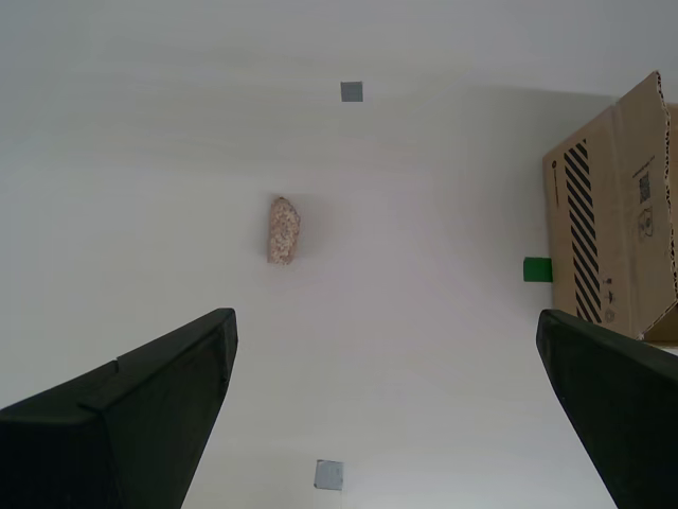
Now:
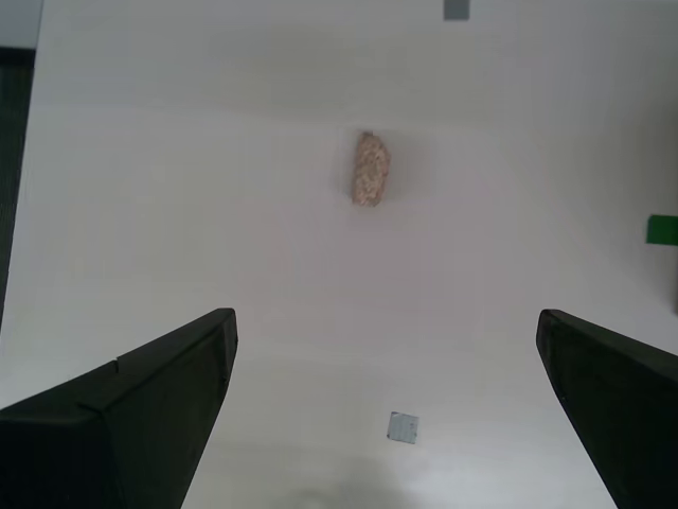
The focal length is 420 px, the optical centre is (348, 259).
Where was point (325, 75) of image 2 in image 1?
[238, 147]
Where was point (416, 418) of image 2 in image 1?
[341, 463]
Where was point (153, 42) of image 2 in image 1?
[66, 118]
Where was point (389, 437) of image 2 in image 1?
[316, 486]
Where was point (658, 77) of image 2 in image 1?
[515, 147]
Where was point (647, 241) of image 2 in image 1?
[525, 280]
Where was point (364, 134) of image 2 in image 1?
[276, 198]
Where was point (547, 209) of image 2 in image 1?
[441, 257]
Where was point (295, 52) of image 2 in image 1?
[208, 127]
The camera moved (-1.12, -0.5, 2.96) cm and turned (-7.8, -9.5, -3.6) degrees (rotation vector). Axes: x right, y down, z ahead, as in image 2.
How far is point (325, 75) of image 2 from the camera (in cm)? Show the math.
Same point in image 1: (238, 147)
Lens distortion: small
Corrected for the turn = (238, 147) rotated by (7.8, 9.5, 3.6) degrees = (316, 82)
Disparity in x = 316 - 325 = -9 px, too small to triangulate
Depth by eye ≈ 37.9 cm
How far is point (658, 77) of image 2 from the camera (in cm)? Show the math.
Same point in image 1: (515, 147)
Lens distortion: small
Corrected for the turn = (515, 147) rotated by (7.8, 9.5, 3.6) degrees = (623, 84)
Disparity in x = 623 - 658 = -35 px
Pixels from centre = 623 - 348 = 275 px
Depth = (focal length × move right - pixels from centre × move ahead) / disparity = (420 × (-1.12) - 275 × 2.96) / (-35) = (-470.4 - 814) / (-35) = -1284.4 / (-35) = 36.7 cm
